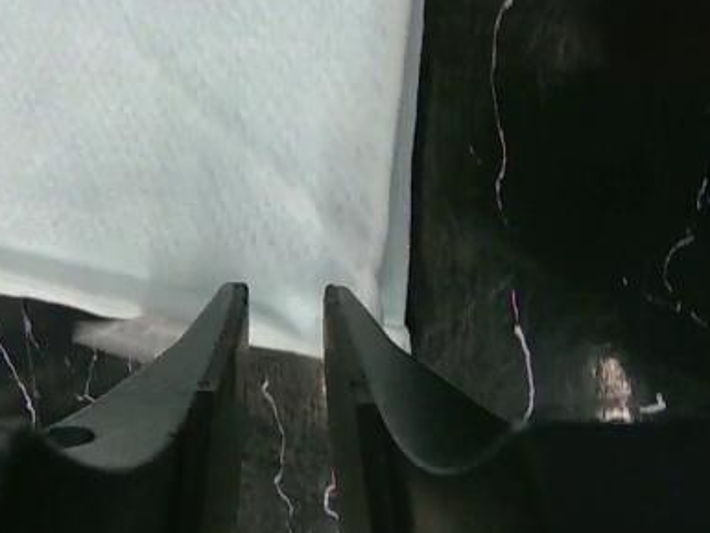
What's the distance from my viewpoint to the surface at (107, 296)? Report lengths in centimeters. -> 24.4 cm
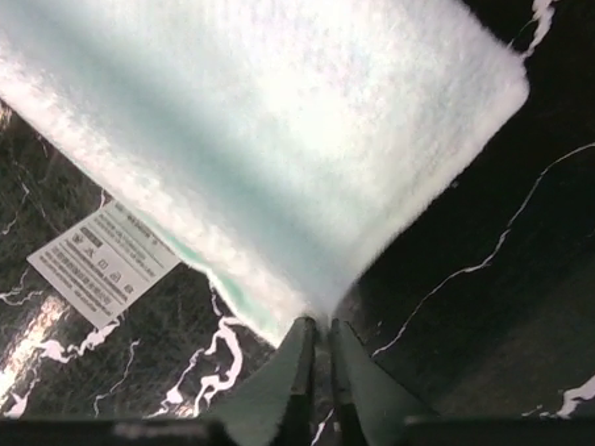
What's the distance from my viewpoint to the surface at (25, 79)? Report lengths in centimeters. -> 16.4 cm
